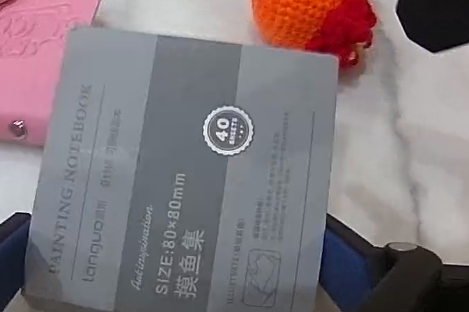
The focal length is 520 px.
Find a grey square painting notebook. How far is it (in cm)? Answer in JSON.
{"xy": [186, 177], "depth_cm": 13.4}
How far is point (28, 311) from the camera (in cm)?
14.4
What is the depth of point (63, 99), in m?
0.143
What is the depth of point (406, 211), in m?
0.166
